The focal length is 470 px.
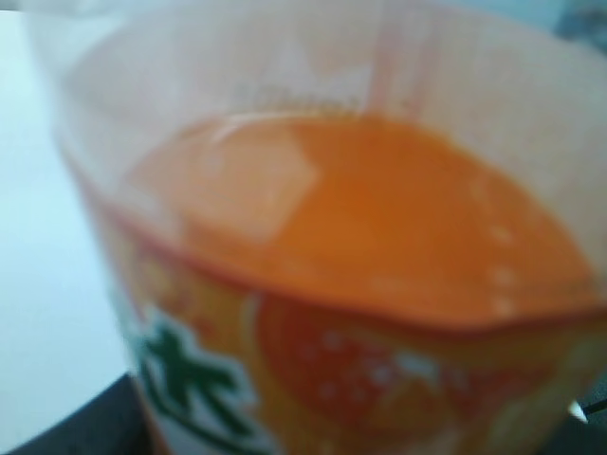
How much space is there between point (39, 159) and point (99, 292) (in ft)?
0.41

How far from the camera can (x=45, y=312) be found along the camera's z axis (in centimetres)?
20.5

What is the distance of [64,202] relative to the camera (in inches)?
10.34

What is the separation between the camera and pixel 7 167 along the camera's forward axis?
0.933 feet

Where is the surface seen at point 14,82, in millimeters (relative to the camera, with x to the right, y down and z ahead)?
(-228, -102, 371)

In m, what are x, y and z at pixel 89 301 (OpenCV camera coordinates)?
(-0.096, 0.040, 0.211)

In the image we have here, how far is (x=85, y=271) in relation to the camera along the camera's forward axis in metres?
0.23

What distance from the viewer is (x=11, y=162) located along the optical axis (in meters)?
0.29

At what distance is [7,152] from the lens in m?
0.30

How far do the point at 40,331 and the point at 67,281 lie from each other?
0.094ft

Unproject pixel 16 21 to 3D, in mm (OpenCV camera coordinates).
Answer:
(-290, -193, 475)

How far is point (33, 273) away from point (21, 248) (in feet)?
0.07

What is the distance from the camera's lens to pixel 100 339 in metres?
0.20

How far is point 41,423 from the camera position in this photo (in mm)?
167

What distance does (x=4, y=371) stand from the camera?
7.14 inches

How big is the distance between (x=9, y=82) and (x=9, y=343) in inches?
10.31

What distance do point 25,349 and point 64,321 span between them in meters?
0.02
